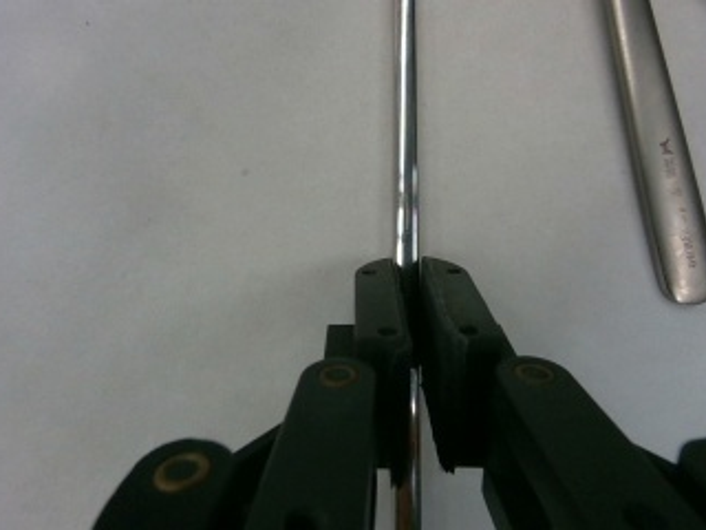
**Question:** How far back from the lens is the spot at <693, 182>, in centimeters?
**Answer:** 10.7 cm

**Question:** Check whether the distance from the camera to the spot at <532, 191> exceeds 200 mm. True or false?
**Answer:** false

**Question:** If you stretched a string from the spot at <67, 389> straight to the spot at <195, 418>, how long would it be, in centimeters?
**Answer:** 3.0 cm

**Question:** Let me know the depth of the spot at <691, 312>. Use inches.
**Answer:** 4.3 in

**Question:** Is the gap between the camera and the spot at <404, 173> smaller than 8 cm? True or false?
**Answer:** false

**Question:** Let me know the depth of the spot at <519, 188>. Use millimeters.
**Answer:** 109 mm

